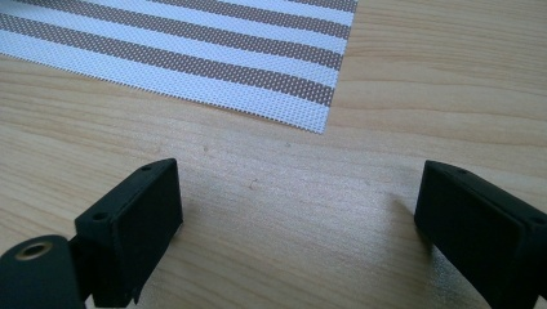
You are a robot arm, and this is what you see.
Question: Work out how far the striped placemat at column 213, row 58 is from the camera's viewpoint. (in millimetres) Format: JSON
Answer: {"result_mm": 138}

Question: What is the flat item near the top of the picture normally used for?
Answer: Protecting a table under dishes

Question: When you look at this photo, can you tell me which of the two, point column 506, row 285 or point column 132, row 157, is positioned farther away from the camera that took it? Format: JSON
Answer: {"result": "point column 132, row 157"}

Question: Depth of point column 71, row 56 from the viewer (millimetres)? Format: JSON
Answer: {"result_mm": 140}

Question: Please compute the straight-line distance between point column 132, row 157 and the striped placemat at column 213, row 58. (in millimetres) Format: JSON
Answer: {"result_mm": 61}

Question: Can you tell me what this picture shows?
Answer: A light wood-grain surface with part of a woven striped mat at the top and two black gripper fingers at the lower left and right.

